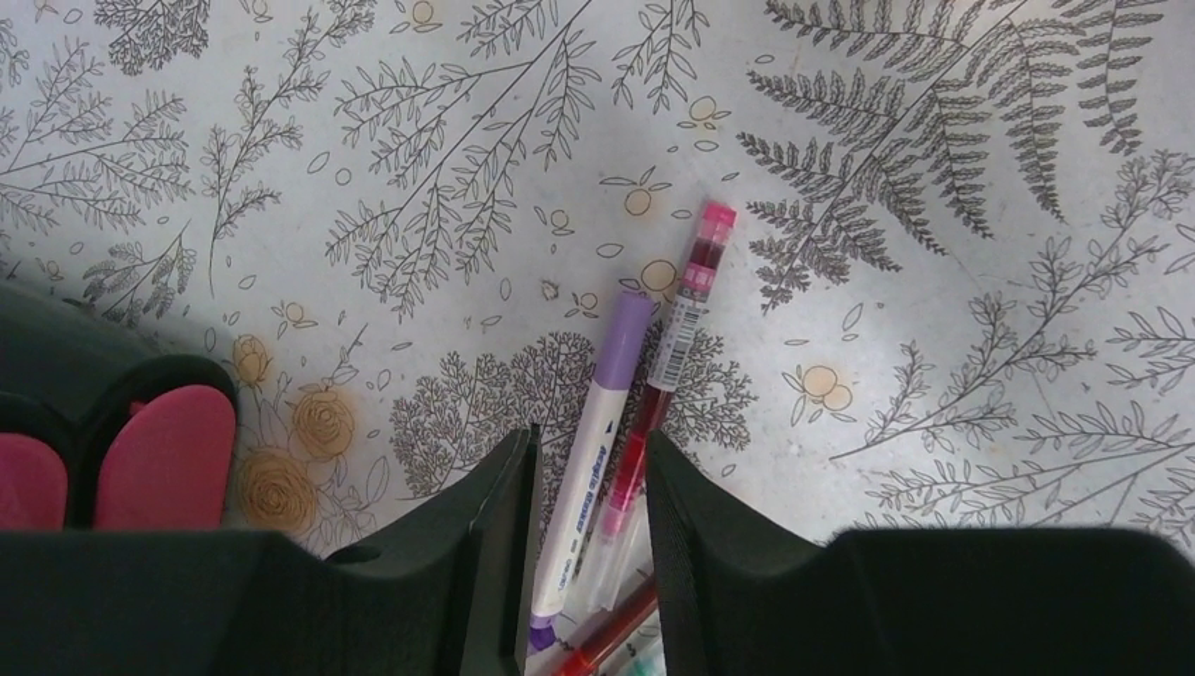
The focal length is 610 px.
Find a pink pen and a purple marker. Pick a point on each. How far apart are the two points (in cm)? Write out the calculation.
Pink pen: pixel (603, 569), depth ~ 20.9 cm
Purple marker: pixel (633, 316), depth ~ 19.0 cm
Offset in the image plane ~ 8.7 cm
Depth offset = 20.9 - 19.0 = 1.9 cm
Straight-line distance = sqrt(offset in the image plane**2 + depth offset**2) = sqrt(8.7**2 + 1.9**2) = 8.9 cm
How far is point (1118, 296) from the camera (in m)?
0.166
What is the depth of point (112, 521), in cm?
18.9
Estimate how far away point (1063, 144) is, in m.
0.163
